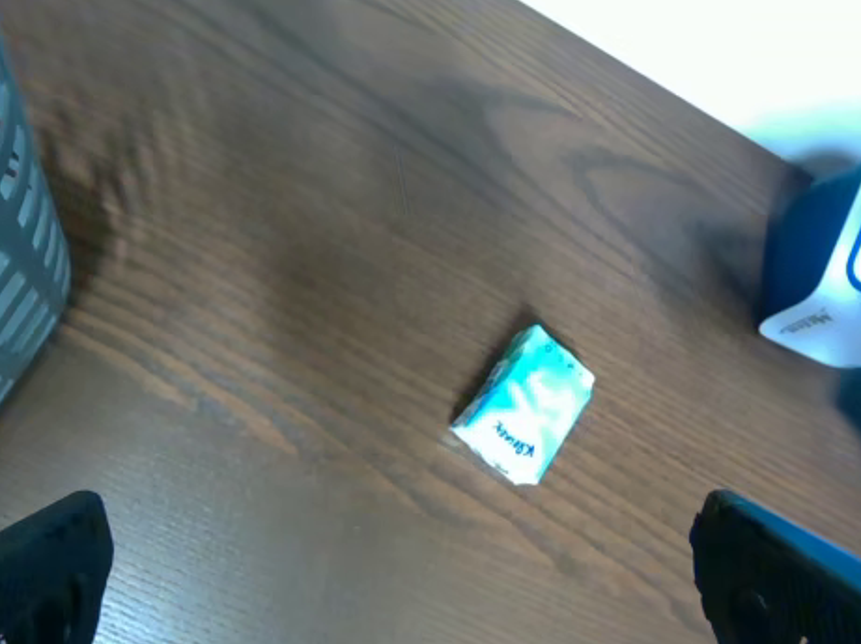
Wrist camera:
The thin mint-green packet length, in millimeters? 75
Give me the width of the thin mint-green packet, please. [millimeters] 51
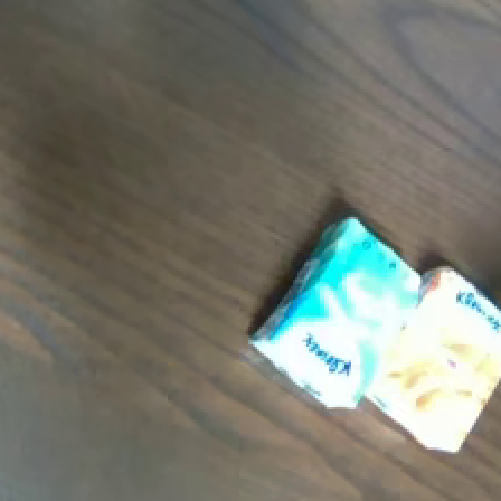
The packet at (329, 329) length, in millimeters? 78
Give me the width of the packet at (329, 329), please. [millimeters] 50
